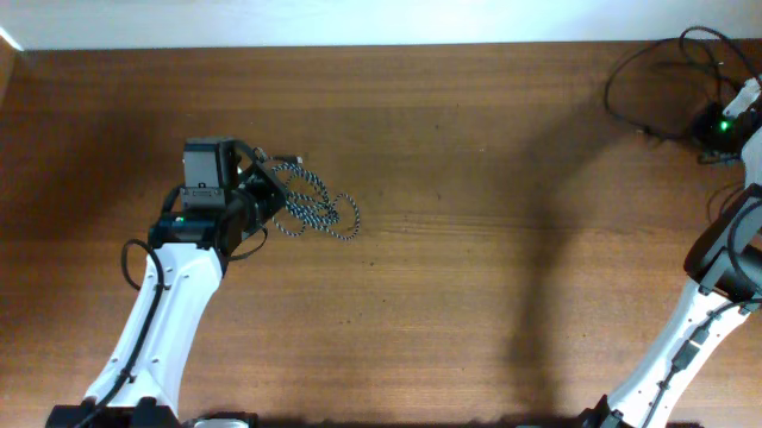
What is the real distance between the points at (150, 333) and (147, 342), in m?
0.010
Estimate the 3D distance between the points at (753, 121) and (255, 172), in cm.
69.4
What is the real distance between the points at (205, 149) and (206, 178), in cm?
3.4
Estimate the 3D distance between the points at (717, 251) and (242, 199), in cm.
56.6
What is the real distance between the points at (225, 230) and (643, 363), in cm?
53.7
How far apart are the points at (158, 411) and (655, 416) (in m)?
0.570
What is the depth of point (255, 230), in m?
0.758
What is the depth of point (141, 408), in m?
0.417
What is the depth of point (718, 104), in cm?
90.0
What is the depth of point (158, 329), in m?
0.476
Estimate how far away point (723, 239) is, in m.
0.615
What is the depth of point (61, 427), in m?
0.408
